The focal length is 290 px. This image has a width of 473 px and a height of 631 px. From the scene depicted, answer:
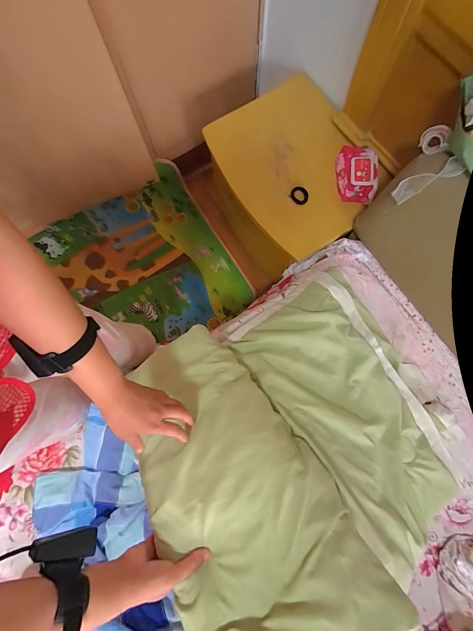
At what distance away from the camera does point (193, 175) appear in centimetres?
144.3

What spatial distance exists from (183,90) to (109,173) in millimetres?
421

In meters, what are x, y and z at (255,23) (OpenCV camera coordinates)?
(0.055, -0.849, 0.829)

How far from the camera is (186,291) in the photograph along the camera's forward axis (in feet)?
4.108

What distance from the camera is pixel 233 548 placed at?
43.4 cm

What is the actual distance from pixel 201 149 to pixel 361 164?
0.760 m

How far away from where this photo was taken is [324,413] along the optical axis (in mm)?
606

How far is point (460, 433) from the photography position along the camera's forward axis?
2.266ft

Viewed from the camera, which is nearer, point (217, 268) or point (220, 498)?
point (220, 498)

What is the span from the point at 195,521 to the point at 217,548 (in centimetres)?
5.0

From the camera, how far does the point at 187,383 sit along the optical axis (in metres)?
0.583

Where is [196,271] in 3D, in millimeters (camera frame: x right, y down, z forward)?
(-178, -193, 1264)

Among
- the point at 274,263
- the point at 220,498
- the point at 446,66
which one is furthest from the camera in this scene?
the point at 274,263

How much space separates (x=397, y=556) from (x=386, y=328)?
48.4 centimetres

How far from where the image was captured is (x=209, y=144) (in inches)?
35.49

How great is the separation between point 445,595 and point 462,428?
0.351 metres

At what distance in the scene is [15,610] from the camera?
28.4cm

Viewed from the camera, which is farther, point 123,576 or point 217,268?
point 217,268

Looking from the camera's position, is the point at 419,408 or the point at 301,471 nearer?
the point at 301,471

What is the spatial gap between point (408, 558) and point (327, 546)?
0.236 metres

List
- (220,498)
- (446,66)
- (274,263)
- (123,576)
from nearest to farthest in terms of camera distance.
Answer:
1. (123,576)
2. (220,498)
3. (446,66)
4. (274,263)

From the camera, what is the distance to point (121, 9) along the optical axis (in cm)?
86.7

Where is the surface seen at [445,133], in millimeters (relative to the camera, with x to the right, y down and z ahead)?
(403, -351, 549)
